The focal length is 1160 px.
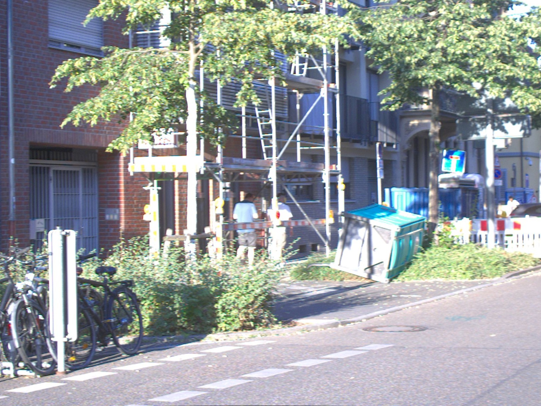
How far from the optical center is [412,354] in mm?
11648

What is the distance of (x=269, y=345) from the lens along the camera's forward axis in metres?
12.8

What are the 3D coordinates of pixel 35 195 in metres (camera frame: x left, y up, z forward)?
(4.20, 0.13, 20.64)

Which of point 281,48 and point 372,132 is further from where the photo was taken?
point 372,132

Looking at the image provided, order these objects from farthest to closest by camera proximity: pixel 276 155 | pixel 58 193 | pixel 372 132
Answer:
pixel 372 132 > pixel 276 155 > pixel 58 193

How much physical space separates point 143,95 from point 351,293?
7003 mm

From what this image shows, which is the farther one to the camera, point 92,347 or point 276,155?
point 276,155

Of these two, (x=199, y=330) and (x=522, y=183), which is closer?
(x=199, y=330)

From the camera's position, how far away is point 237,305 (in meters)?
13.5

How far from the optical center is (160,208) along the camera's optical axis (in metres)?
23.2

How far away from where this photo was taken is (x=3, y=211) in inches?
777

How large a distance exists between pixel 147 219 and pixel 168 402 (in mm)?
15219

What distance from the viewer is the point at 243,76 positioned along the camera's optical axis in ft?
47.6

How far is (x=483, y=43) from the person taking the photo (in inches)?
861

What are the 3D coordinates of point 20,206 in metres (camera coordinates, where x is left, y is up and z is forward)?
(4.33, -0.06, 20.00)

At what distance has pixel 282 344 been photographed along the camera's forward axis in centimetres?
1289

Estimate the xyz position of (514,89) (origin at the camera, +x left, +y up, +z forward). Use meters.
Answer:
(-4.79, 2.22, 22.82)

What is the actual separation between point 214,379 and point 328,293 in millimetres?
9992

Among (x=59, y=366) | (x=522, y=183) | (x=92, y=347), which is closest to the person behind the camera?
(x=59, y=366)

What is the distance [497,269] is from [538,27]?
189 inches

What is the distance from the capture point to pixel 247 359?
11.7 metres

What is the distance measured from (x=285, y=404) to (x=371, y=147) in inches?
1060

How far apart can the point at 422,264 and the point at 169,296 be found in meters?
10.9
